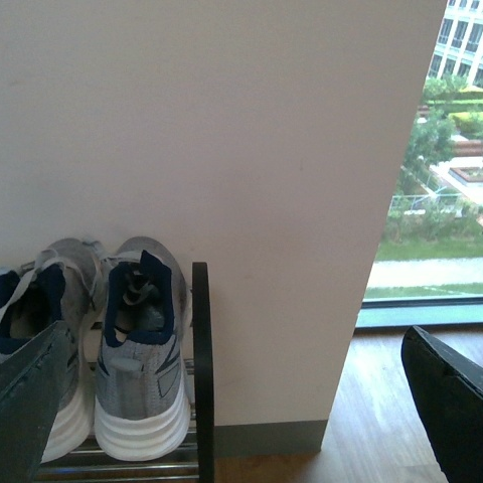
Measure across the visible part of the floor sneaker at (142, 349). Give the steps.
Physical size ~ 6.9 cm
Edge pixels: (100, 349), (179, 349)
Apparent size = 179 - 100 = 79 px
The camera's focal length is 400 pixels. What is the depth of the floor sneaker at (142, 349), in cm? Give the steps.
Distance from the camera = focal length * physical size / apparent size = 400 * 6.9 / 79 = 34.9 cm
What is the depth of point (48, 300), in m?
0.39
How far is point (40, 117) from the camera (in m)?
0.43
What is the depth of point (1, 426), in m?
0.07
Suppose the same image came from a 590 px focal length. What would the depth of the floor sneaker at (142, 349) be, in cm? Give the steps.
Distance from the camera = focal length * physical size / apparent size = 590 * 6.9 / 79 = 51.5 cm
